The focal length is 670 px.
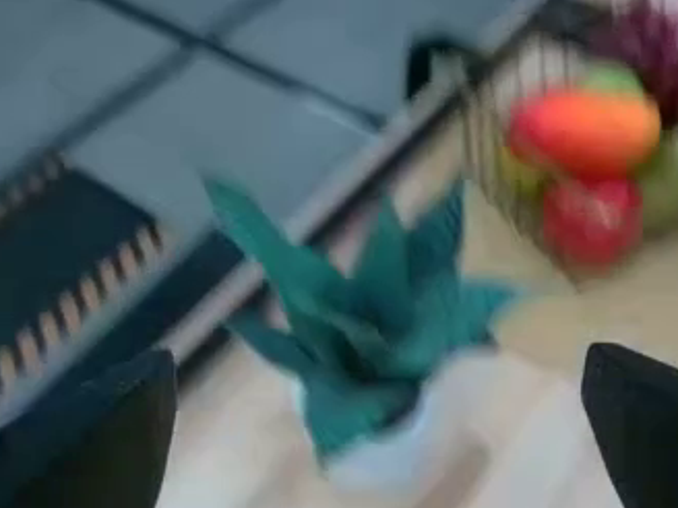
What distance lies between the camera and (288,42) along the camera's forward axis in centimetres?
240.8

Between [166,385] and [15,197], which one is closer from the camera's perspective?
[166,385]

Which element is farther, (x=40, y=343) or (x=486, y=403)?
(x=40, y=343)

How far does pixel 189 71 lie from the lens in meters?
2.323

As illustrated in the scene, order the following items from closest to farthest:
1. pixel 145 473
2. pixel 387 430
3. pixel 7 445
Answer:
pixel 7 445 → pixel 145 473 → pixel 387 430

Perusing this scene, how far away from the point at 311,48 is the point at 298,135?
0.468m

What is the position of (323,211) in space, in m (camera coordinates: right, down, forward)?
(-0.015, -0.040, 0.639)

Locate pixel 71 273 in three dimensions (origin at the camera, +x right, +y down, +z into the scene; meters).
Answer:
(-0.697, 0.052, 1.718)

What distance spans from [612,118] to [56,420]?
536 mm

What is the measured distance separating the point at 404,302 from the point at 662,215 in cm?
32.2

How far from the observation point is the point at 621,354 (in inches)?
3.99

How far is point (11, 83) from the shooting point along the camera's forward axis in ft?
7.659

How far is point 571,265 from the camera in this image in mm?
596

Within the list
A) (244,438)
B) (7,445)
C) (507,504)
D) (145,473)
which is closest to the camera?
(7,445)

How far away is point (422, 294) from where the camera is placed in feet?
1.280

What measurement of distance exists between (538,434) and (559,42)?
498 mm

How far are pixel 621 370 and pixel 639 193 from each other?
1.682ft

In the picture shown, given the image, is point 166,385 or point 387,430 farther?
point 387,430

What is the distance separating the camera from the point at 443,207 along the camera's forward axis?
37.9cm

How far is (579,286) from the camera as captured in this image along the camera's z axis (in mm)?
583

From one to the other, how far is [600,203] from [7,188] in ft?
6.047

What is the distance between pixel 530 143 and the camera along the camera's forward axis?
21.90 inches

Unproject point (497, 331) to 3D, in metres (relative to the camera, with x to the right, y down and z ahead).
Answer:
(0.131, 0.065, 0.560)
